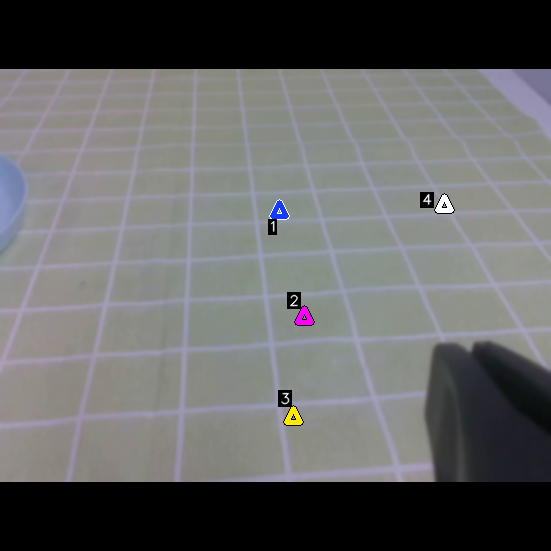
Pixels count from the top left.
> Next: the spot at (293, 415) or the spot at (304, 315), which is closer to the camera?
The spot at (293, 415).
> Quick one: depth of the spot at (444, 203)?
Approximately 42.6 cm.
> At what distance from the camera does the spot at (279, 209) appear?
Approximately 41.6 cm.
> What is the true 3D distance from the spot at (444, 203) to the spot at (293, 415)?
Approximately 24.3 cm.
